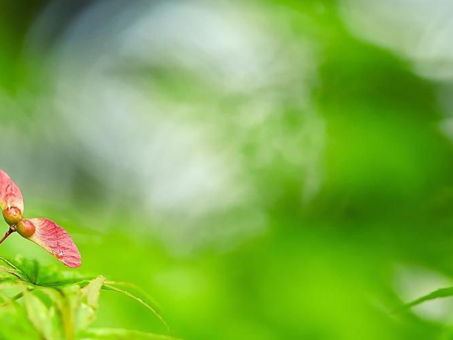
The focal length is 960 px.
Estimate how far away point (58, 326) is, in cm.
21.6
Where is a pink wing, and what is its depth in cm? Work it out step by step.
Position in the image: (55, 241)
Endpoints: (30, 219), (80, 265)
Size in pixels = sqrt((80 - 30)^2 + (265 - 219)^2) = 68 px
Physical size ≈ 1.6 cm
Distance from the camera = focal length * physical size / size in pixels = 960 * 1.6 / 68 = 22.6 cm
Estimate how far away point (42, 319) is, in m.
0.22
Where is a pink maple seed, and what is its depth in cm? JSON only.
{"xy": [27, 226], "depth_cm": 21.8}
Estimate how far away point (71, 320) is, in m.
0.21
